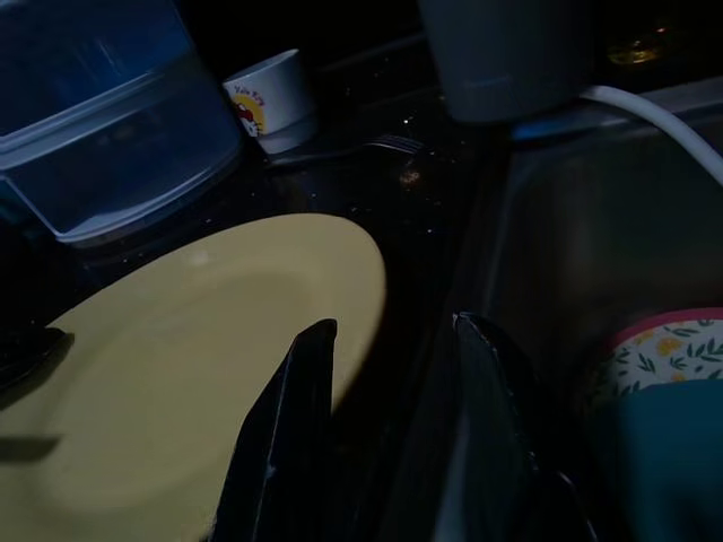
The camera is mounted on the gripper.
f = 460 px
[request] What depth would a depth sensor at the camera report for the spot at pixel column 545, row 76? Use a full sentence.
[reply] The estimated depth of the spot at pixel column 545, row 76 from the camera is 12.4 in.
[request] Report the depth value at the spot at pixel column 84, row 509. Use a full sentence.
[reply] The spot at pixel column 84, row 509 sits 6.9 in from the camera.
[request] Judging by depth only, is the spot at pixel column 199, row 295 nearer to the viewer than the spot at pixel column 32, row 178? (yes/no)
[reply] Yes
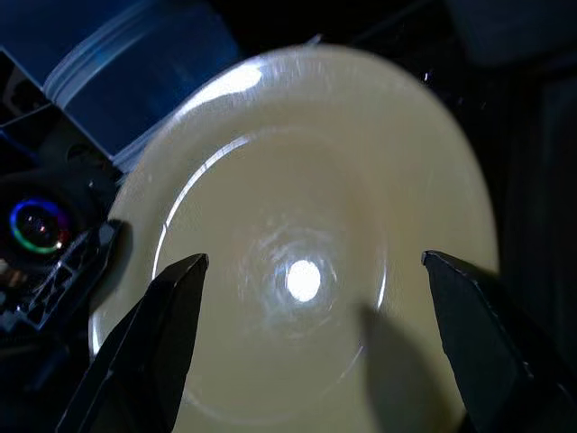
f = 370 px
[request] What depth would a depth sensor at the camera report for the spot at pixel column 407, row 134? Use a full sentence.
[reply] The estimated depth of the spot at pixel column 407, row 134 from the camera is 5.4 in.
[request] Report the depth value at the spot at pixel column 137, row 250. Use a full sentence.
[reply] The spot at pixel column 137, row 250 sits 8.3 in from the camera.
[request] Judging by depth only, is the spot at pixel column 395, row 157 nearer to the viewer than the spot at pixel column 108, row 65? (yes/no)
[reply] Yes
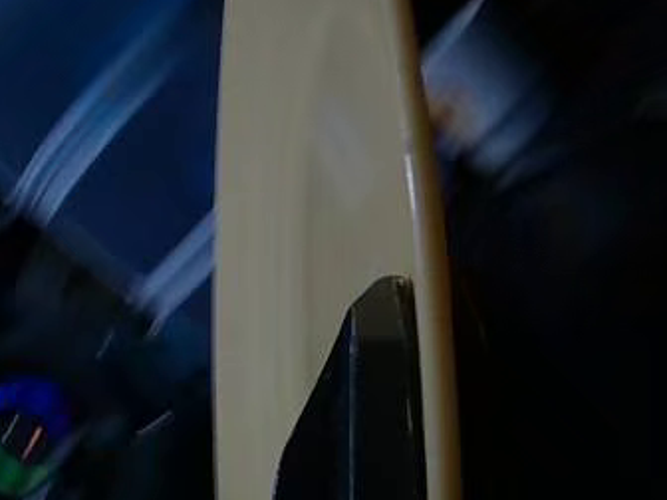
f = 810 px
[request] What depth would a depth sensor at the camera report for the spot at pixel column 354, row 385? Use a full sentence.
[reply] The estimated depth of the spot at pixel column 354, row 385 from the camera is 3.1 in.
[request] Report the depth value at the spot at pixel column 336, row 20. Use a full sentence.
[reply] The spot at pixel column 336, row 20 sits 6.3 in from the camera.
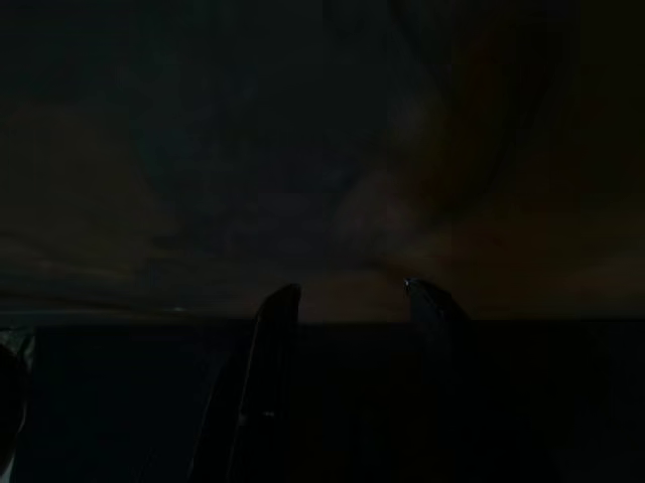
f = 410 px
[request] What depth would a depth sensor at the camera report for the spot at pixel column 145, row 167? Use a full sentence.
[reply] The estimated depth of the spot at pixel column 145, row 167 from the camera is 3.7 in.
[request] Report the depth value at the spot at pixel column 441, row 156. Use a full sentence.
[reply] The spot at pixel column 441, row 156 sits 3.6 in from the camera.
